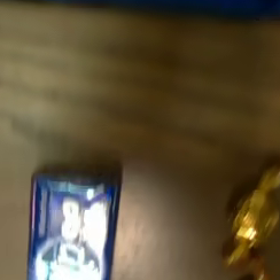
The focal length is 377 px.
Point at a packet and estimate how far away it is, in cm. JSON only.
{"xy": [72, 254], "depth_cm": 16.6}
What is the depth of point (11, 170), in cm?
18.4
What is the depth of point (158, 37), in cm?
17.8
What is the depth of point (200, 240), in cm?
19.3
